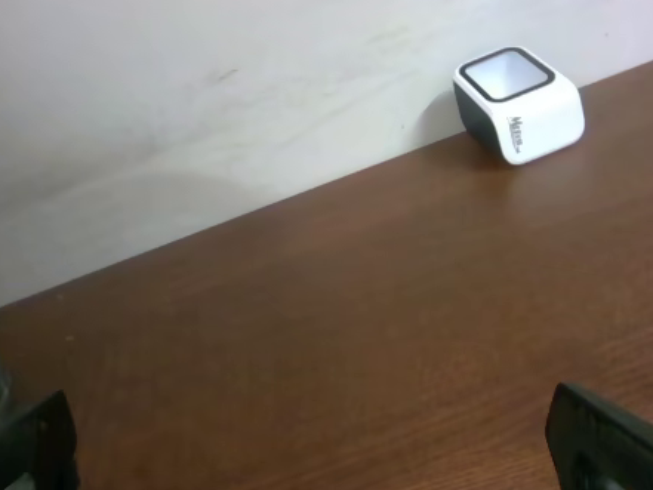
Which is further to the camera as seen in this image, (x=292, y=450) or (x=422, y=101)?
(x=422, y=101)

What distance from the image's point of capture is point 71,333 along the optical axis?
500mm

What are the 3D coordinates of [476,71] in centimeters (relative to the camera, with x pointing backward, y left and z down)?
(-53.0, -16.4, -19.1)

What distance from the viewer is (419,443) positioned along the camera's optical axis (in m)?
0.269

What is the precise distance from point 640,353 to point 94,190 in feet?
1.921

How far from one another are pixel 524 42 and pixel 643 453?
0.599 metres

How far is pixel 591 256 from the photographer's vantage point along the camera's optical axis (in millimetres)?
343

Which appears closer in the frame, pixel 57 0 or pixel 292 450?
pixel 292 450

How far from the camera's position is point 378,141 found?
0.610 m

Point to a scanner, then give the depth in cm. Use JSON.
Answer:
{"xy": [518, 104], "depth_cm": 47.2}

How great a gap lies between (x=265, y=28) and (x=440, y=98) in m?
0.225

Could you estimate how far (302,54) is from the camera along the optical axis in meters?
0.548

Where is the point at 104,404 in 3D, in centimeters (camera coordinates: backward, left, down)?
(-38.4, 18.0, 13.0)

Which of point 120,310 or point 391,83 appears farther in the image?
point 391,83

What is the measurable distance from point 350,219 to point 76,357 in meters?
0.301

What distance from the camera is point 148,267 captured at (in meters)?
0.575

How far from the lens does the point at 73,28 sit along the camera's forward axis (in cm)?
50.9

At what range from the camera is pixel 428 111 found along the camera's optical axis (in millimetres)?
599
